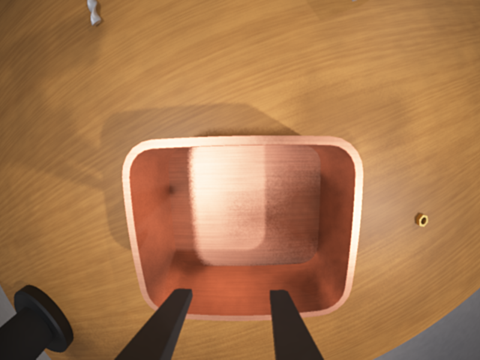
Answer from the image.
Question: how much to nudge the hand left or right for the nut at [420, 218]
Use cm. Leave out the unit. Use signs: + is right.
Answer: 14.8

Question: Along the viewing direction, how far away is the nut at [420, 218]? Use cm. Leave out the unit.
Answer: 17.3

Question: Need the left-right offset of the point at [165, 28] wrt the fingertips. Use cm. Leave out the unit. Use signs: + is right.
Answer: -5.8

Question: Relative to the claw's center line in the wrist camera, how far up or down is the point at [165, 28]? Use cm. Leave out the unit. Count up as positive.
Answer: 14.7

